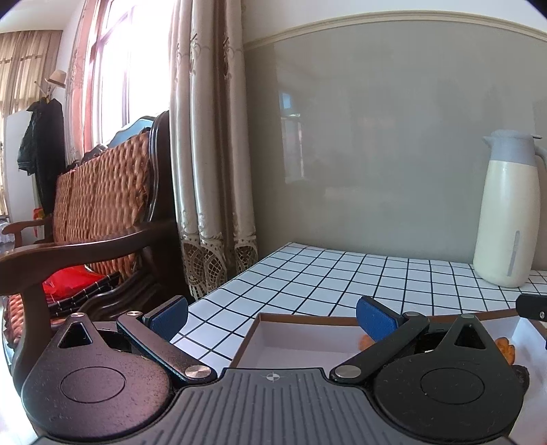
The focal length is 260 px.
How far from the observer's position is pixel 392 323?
9.5 centimetres

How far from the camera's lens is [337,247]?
589mm

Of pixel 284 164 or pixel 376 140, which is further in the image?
pixel 284 164

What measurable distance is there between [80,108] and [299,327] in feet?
6.470

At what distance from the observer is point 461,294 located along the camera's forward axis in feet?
1.060

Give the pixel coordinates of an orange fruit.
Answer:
(366,341)

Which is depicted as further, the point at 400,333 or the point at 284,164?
the point at 284,164

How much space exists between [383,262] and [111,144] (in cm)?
110.8

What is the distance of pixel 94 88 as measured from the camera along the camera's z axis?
1.293m

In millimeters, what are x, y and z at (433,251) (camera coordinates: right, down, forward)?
(346, 32, 474)

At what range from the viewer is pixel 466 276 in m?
0.372

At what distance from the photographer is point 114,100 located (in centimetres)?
116.4

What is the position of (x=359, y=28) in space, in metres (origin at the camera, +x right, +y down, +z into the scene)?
(0.200, -0.482, 0.421)

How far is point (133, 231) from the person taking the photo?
1.947ft

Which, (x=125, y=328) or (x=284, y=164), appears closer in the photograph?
(x=125, y=328)

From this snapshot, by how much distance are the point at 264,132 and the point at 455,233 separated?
514 mm

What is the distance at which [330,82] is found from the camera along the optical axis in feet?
1.639

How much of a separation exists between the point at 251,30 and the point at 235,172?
0.442m
